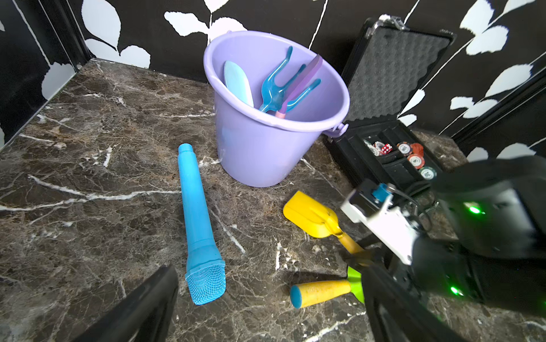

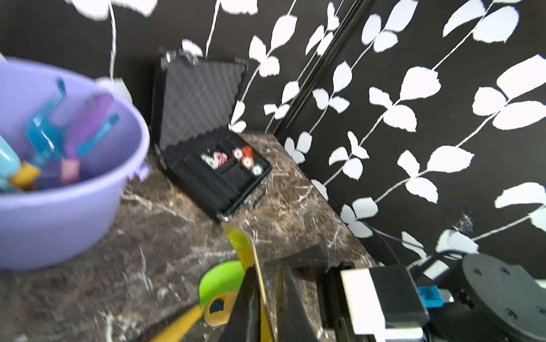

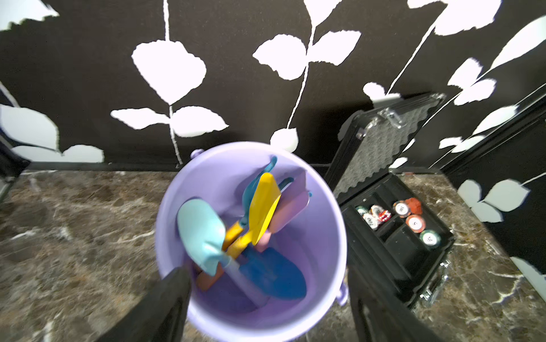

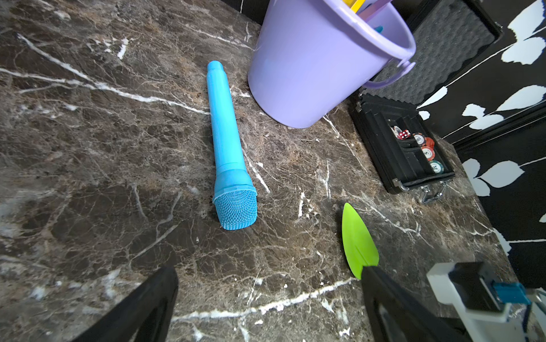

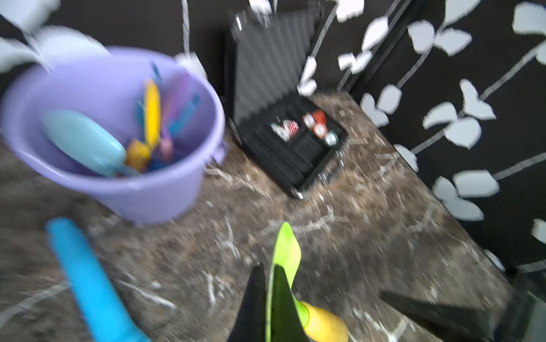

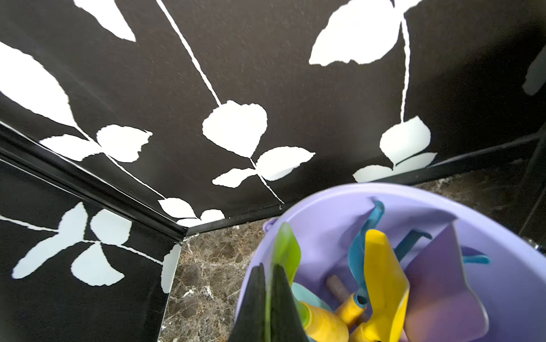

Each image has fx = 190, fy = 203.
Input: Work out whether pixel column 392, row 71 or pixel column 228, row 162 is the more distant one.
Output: pixel column 228, row 162
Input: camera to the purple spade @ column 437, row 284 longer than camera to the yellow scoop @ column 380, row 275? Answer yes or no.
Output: no
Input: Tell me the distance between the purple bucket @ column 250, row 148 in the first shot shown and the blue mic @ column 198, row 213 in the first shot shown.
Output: about 11.3 cm
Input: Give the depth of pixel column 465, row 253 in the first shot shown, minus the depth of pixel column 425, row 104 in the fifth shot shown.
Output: -45.4 cm
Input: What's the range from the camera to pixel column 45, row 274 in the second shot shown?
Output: about 25.7 cm
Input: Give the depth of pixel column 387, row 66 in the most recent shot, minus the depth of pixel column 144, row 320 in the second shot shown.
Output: -5.1 cm
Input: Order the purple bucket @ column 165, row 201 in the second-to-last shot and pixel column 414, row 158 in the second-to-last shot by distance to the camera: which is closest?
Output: the purple bucket @ column 165, row 201 in the second-to-last shot
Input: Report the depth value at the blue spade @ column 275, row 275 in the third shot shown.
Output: about 24.2 cm
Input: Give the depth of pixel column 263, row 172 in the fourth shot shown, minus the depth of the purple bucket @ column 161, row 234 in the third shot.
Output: 9.7 cm
